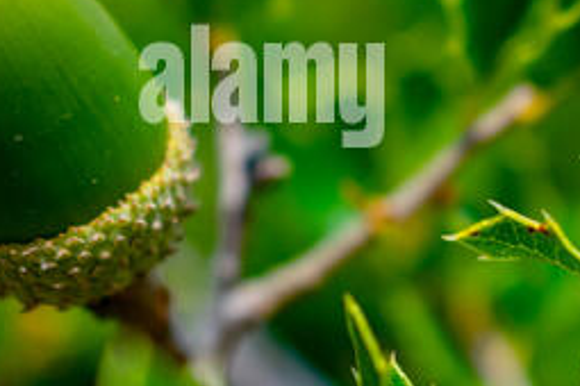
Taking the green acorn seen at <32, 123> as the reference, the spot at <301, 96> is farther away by 4.5 cm.
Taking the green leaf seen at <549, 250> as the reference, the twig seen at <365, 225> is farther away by 3.4 cm.
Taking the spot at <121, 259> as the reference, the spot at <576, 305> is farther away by 4.6 cm.
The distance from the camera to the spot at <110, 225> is 10.3 cm.
